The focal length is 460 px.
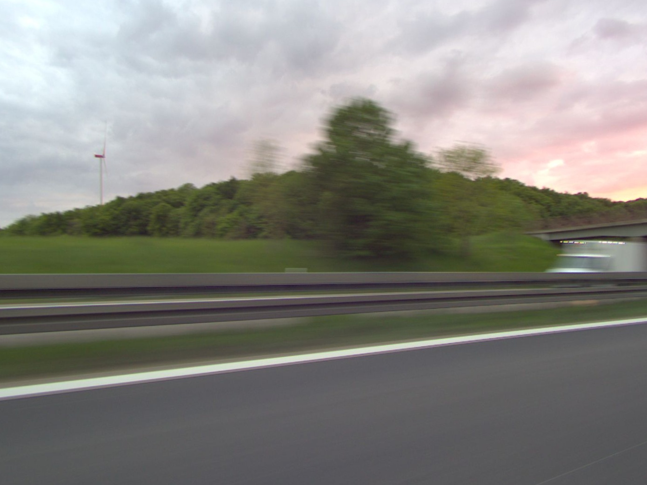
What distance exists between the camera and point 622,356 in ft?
24.8

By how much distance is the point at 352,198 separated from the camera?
109 ft

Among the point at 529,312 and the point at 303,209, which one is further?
the point at 303,209

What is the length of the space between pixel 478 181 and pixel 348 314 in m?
31.7

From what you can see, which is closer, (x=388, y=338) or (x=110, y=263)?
(x=388, y=338)

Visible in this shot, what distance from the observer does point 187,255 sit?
25.7 m

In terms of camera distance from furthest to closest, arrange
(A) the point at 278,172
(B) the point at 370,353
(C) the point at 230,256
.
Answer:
(A) the point at 278,172
(C) the point at 230,256
(B) the point at 370,353

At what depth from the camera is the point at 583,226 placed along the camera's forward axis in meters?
49.8

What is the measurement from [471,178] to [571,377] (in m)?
34.7

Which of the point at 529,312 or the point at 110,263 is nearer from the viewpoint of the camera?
the point at 529,312

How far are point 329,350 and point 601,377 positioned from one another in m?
3.57

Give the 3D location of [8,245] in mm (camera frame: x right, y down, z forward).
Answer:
(-15658, 128, 21608)

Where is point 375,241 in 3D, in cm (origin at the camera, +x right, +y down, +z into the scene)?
(370, -6, 3340)

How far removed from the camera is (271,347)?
7.34 metres

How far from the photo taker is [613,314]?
1292cm

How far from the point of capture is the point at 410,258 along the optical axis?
35.8 meters

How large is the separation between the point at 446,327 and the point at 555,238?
49.2 metres

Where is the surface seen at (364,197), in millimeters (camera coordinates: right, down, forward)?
(3006, -3198, 34262)

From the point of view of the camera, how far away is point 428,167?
33.9 metres

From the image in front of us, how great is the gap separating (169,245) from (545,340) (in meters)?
22.1

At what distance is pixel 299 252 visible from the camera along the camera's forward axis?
101 ft

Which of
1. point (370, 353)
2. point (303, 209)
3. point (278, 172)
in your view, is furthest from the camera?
point (303, 209)

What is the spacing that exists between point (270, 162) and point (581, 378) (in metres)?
26.4
